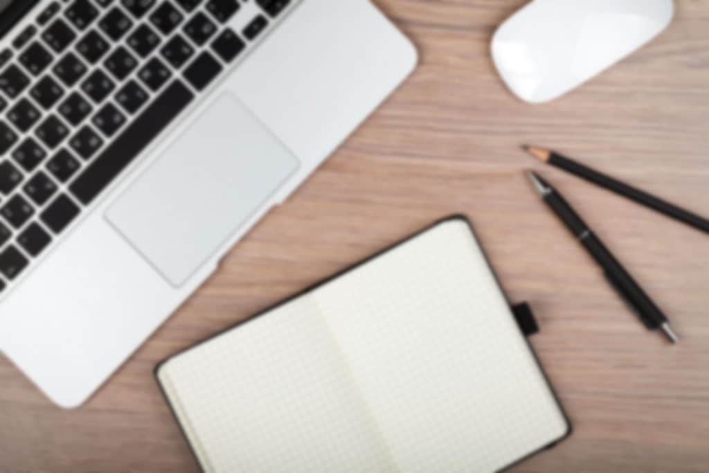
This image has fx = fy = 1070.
Prompt: how wide would u say the black ballpoint pen at pixel <606, 260> is
(in cm) Roughly is fine. Spell it out.
Response: one centimetre

Prompt: how long is the thing, the pen clip
(in cm) Roughly is fine. Spell it out.
Response: five centimetres

Prompt: Judging from the image, how far is the pen clip at pixel <628, 300> from the black ballpoint pen at pixel <606, 260>? (in cm) Roughly is fine. Spell it out.
Response: three centimetres

